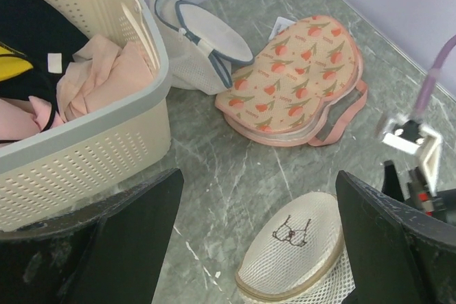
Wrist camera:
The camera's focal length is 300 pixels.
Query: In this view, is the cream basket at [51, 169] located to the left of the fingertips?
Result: yes
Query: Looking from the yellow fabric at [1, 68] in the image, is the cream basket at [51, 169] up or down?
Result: down
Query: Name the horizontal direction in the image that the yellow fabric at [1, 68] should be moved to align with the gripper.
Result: right
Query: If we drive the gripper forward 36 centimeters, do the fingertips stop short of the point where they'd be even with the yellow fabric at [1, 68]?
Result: no
